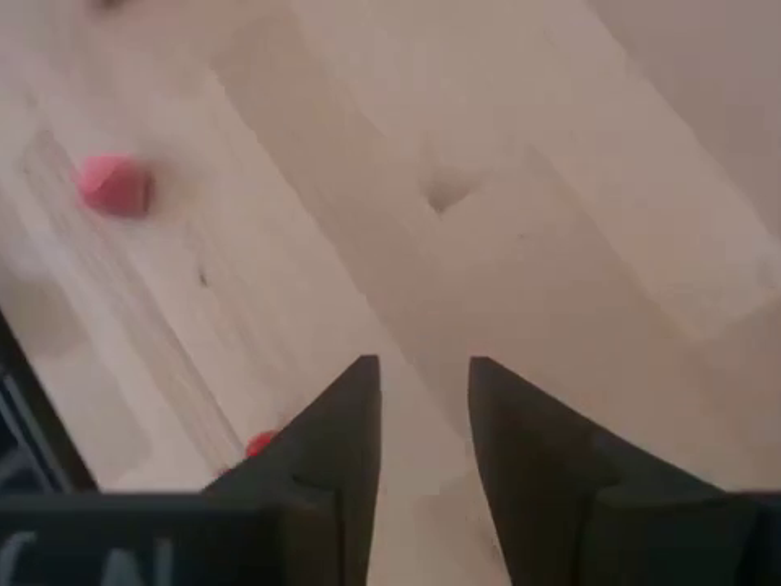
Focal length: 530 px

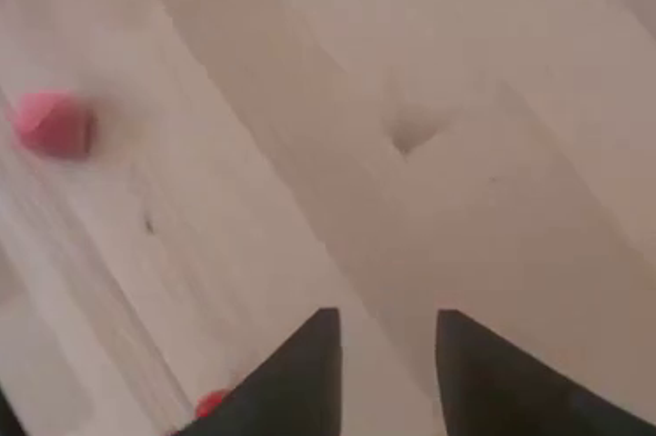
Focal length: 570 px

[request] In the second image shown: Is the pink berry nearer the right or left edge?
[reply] Left
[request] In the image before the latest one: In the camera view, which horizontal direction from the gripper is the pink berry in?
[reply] Left
